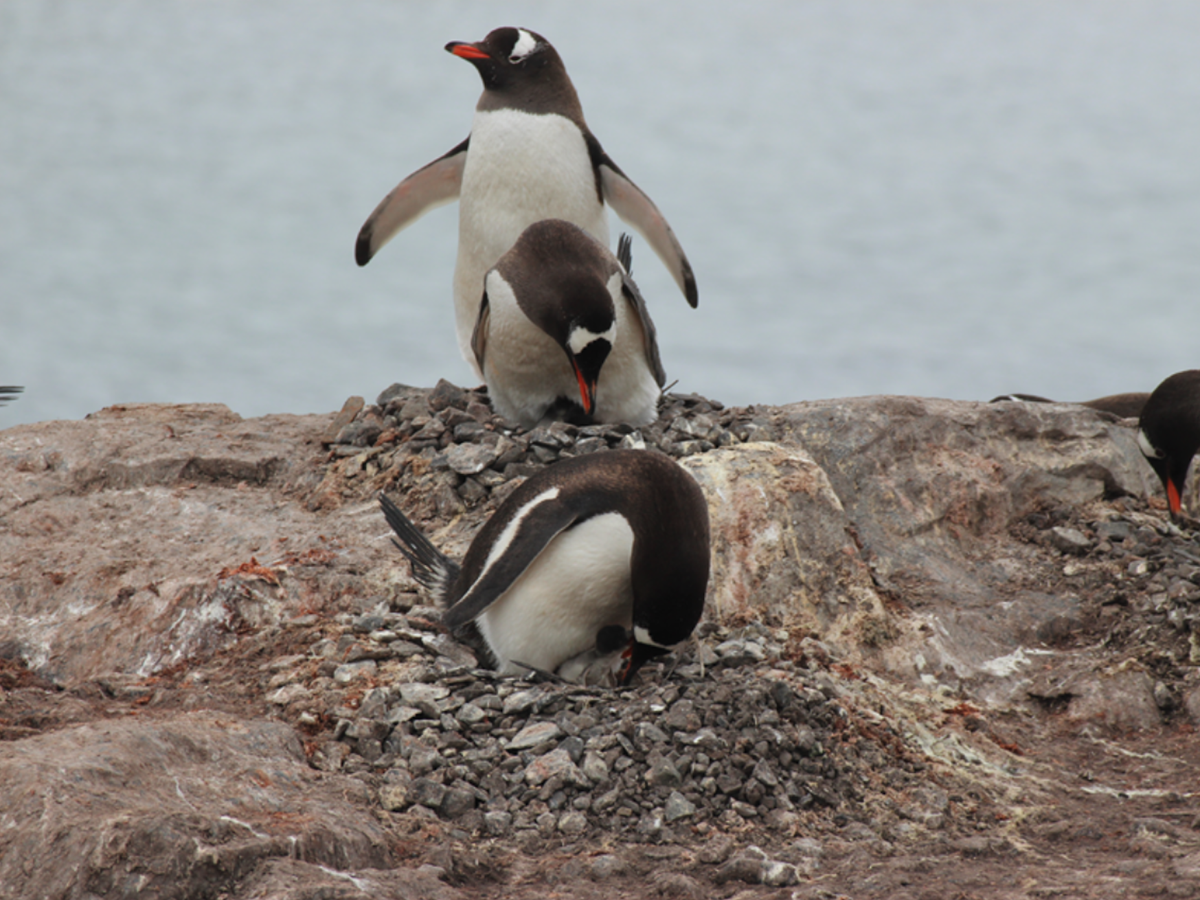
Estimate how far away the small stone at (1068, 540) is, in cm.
1217.2
